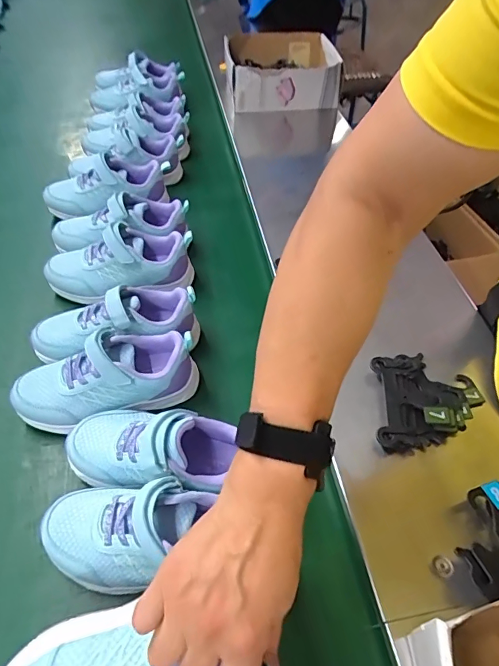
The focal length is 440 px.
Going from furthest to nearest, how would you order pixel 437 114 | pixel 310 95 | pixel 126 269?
pixel 310 95
pixel 126 269
pixel 437 114

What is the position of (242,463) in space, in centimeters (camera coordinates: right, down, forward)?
(-0.5, 8.2, 27.9)

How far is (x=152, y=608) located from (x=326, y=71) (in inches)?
37.80

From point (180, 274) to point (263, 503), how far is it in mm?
386

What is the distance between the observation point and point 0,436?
47.4 cm

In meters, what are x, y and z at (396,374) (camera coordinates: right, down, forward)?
(0.159, 0.045, 0.478)

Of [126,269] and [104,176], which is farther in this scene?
[104,176]

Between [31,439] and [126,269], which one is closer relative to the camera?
[31,439]

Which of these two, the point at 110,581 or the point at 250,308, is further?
the point at 250,308

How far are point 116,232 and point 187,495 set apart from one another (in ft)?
1.149

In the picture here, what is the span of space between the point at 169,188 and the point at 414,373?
0.533m

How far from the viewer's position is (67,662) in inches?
11.08

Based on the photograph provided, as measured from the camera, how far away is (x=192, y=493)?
0.369m

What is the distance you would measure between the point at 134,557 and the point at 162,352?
21.8 centimetres

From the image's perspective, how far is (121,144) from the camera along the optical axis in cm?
74.5

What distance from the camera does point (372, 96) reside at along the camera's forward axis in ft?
5.465

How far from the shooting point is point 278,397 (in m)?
0.278

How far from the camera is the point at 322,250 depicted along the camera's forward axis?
26.9 cm

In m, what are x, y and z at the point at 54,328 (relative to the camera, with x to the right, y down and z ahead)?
(-0.223, -0.005, 0.509)

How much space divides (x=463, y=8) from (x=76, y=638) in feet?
1.412

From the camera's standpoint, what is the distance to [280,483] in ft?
0.878

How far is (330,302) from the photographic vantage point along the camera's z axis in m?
0.273

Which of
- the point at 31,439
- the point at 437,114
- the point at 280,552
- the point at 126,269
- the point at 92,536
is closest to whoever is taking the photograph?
the point at 437,114
